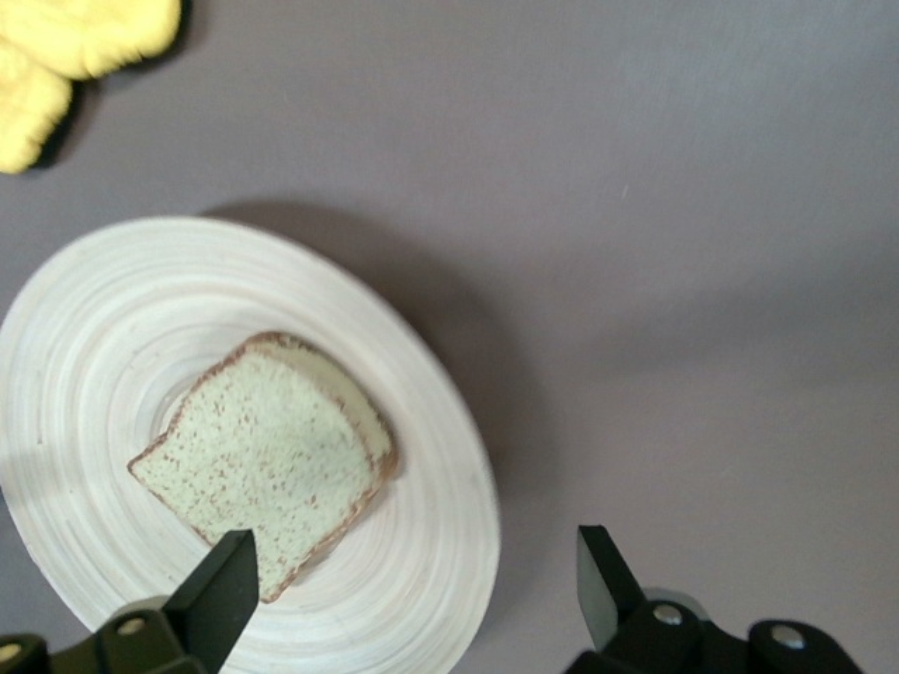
Any idea how wide the bread at 276,448 is? approximately 108 millimetres
What distance is the bread at 276,448 from the camera at? approximately 280 millimetres
